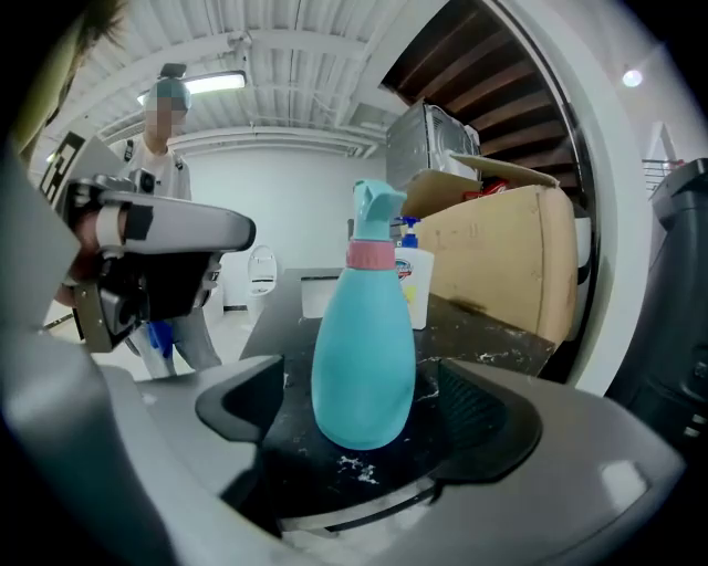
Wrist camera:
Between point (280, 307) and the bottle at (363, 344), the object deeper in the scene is point (280, 307).
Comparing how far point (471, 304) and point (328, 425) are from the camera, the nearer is point (328, 425).
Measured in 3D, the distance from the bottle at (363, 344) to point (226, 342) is 82.0 inches.
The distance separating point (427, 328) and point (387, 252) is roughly 10.0 inches.
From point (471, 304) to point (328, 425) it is 17.0 inches.
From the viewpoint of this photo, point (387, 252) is 3.8 inches away.
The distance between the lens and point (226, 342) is 58.3 inches.
